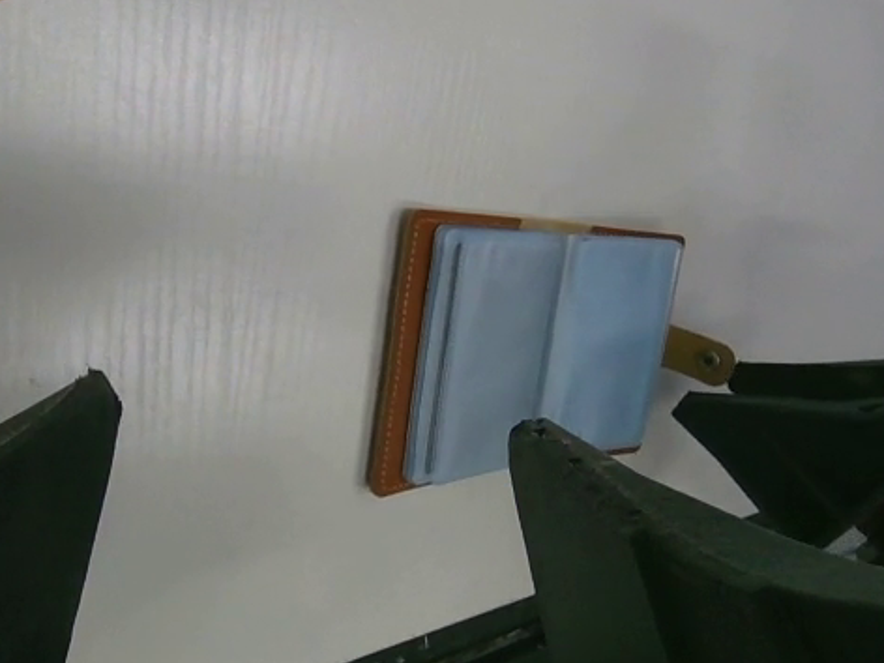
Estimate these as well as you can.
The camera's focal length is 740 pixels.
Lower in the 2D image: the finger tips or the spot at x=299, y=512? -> The spot at x=299, y=512.
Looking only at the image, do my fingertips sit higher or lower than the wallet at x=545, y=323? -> Lower.
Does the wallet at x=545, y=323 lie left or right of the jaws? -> Right.
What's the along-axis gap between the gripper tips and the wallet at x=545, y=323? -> 11.1 cm.
